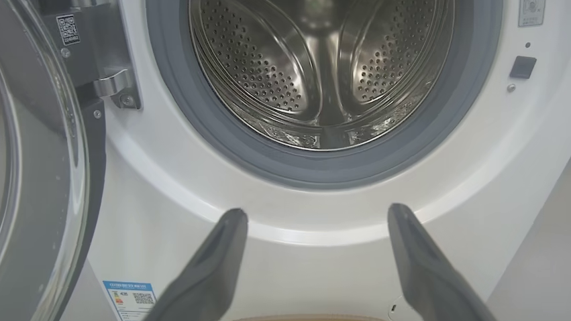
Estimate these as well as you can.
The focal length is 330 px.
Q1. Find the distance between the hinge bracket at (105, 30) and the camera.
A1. 11.8 inches from the camera.

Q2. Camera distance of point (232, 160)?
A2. I'd estimate 15.1 inches.

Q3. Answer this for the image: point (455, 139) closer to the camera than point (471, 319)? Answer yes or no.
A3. no

